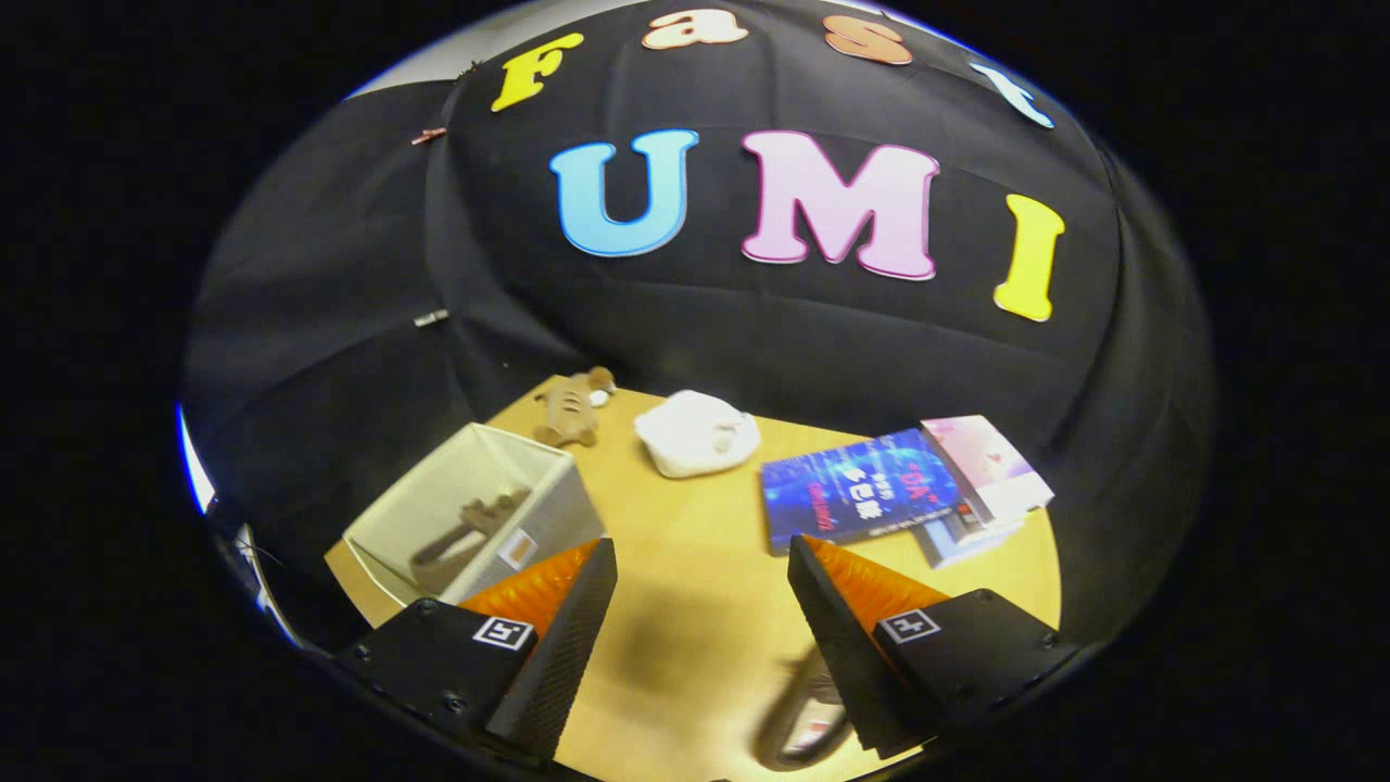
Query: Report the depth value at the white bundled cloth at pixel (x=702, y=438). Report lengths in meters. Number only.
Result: 0.512
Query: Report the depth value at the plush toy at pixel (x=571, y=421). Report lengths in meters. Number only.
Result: 0.627
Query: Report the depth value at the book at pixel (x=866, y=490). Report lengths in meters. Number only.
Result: 0.431
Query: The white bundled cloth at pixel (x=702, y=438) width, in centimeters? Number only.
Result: 15.2
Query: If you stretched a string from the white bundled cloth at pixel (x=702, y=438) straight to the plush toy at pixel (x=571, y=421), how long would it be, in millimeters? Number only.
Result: 269
